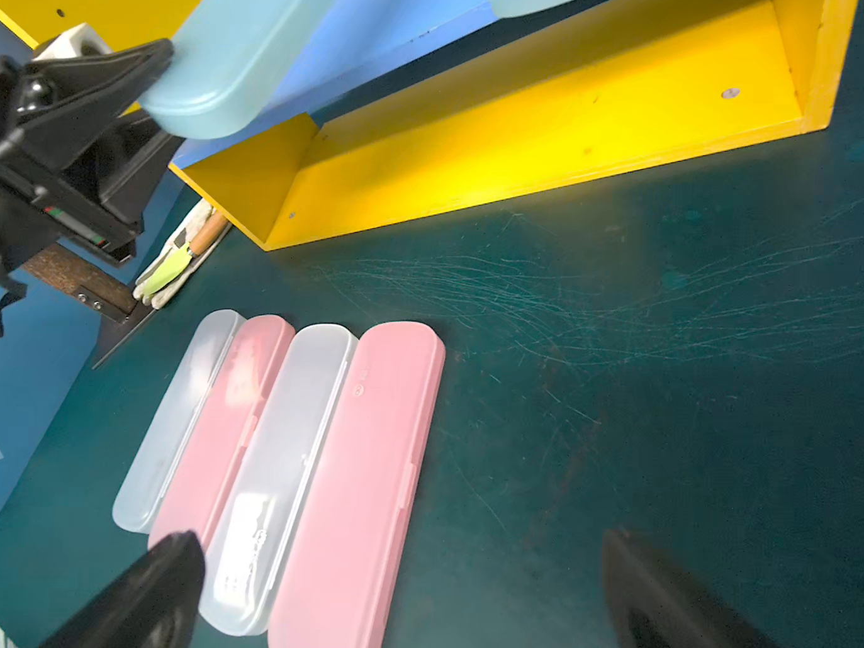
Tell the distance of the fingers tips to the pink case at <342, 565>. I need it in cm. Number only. 20
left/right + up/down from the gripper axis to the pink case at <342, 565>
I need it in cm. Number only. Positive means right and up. [-4, -16]
